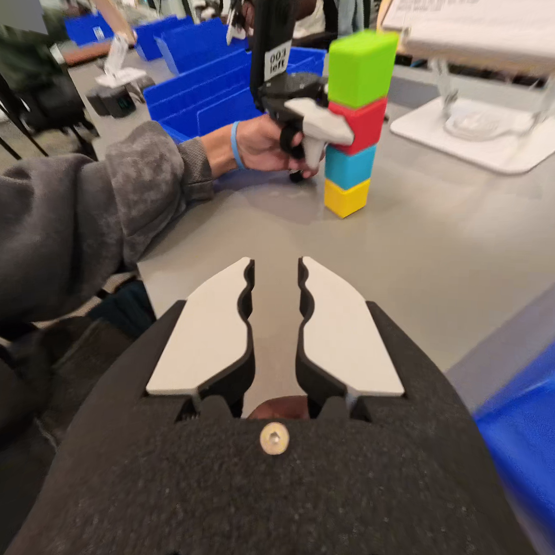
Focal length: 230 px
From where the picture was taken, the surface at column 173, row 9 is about 283.0 centimetres away.
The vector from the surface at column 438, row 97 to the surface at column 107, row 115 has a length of 90.8 centimetres.
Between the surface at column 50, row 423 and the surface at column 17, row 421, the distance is 3.1 centimetres.
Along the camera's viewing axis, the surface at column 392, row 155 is 38.4 centimetres out.
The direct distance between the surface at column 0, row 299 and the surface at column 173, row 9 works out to 426.1 centimetres.
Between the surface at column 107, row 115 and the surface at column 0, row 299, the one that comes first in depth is the surface at column 0, row 299.
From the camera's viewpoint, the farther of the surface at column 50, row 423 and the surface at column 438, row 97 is the surface at column 438, row 97.
